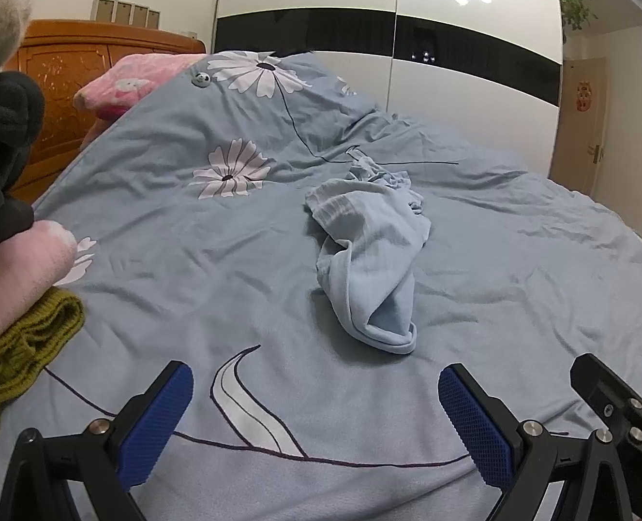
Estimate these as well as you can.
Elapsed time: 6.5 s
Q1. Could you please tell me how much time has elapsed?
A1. The elapsed time is 6.5 seconds.

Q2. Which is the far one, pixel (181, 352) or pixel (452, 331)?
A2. pixel (452, 331)

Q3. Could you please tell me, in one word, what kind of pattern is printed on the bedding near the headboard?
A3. Floral

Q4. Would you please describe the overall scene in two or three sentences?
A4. A crumpled light-blue piece of clothing lies on a bed covered with grey-blue bedding. Soft pink and dark items and a folded olive-green cloth sit along the left side, with a carved wooden headboard behind. Black gripper jaws with blue pads reach in from the bottom, and a white wardrobe with a black band stands in the background.

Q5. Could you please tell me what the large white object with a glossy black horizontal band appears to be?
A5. It appears to be a wardrobe with sliding doors.

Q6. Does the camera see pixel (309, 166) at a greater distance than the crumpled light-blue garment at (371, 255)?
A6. Yes

